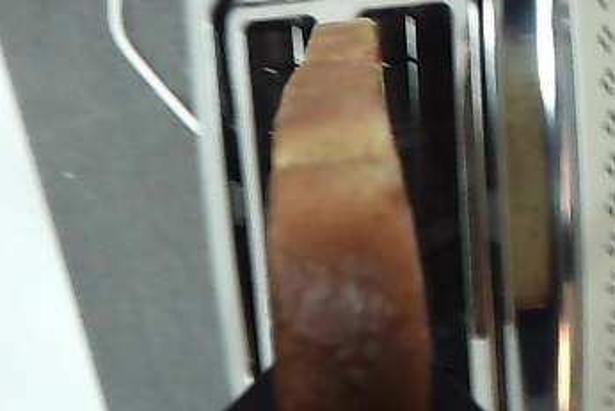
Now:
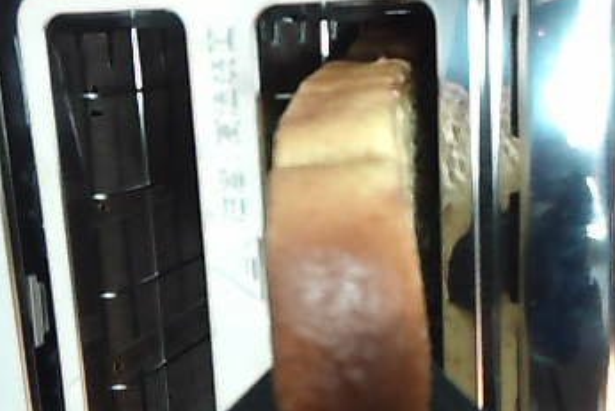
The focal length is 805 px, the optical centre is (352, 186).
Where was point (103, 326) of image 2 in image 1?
hidden
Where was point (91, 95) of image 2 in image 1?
[273, 71]
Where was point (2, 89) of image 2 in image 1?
[220, 66]
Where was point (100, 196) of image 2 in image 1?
hidden
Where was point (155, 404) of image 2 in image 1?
hidden
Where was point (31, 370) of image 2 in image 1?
[236, 240]
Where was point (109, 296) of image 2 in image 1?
hidden
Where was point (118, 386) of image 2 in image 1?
hidden
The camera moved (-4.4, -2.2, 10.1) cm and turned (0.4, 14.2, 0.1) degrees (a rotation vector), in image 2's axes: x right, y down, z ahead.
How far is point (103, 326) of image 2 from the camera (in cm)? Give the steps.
Same point in image 1: hidden, so can't triangulate
Depth by eye ≈ 20.4 cm
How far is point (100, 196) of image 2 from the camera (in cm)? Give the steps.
Same point in image 1: hidden, so can't triangulate
Depth by eye ≈ 20.0 cm
